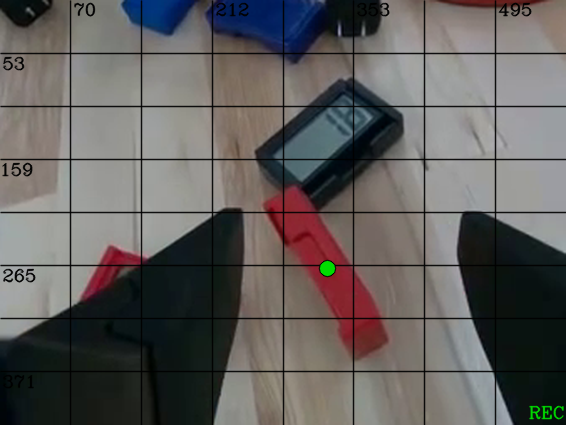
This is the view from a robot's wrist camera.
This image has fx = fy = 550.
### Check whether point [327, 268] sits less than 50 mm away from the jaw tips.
no

